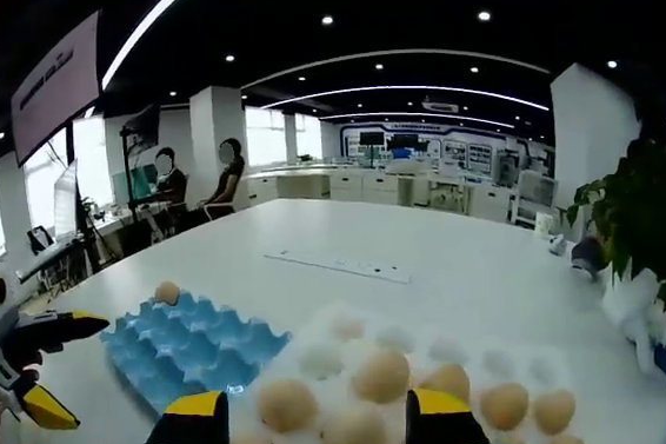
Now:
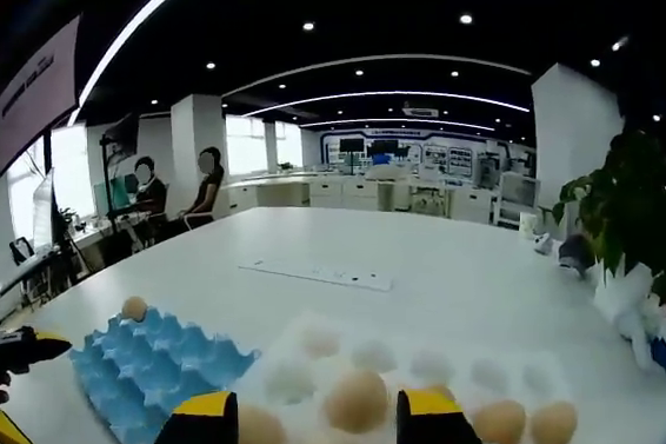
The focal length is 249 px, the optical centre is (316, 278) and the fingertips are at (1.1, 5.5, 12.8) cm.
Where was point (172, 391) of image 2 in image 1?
[211, 368]
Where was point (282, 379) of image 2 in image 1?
[314, 359]
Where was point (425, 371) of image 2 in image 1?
[441, 355]
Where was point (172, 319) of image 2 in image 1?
[206, 303]
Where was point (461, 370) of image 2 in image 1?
[474, 357]
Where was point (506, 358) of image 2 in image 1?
[515, 350]
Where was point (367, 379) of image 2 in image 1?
[390, 360]
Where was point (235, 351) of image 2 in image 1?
[270, 333]
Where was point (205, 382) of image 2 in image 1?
[241, 360]
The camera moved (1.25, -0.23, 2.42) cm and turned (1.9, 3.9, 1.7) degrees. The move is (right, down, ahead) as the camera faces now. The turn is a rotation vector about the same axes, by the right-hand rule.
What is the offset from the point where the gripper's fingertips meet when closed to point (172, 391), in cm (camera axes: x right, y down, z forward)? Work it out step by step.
Match in image 1: (211, 368)
Lens distortion: too large to triangulate
Depth by eye ≈ 17.0 cm
Right of the camera ≈ -12.3 cm
Down from the camera ≈ 9.7 cm
From the fingertips = (right, down, depth) − fingertips = (-12.3, 9.7, 17.0) − (1.1, 5.5, 12.8) = (-13.4, 4.2, 4.2) cm
Is that point where the fingertips would close? no
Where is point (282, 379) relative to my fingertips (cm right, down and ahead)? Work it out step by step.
Match in image 1: (314, 359)
Lens distortion: too large to triangulate
Depth by eye ≈ 18.3 cm
Right of the camera ≈ -2.7 cm
Down from the camera ≈ 8.0 cm
From the fingertips = (right, down, depth) − fingertips = (-2.7, 8.0, 18.3) − (1.1, 5.5, 12.8) = (-3.8, 2.5, 5.5) cm
Is that point where the fingertips would close? no
